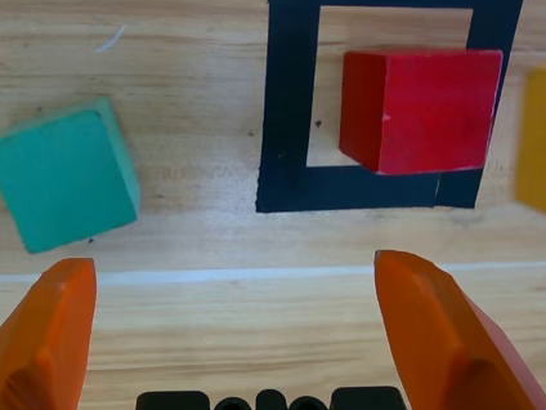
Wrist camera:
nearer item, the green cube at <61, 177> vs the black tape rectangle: The green cube
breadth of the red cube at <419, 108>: 0.053 meters
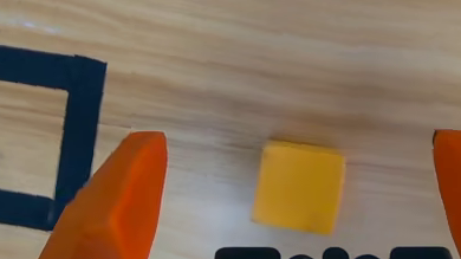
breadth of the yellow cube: 0.045 meters
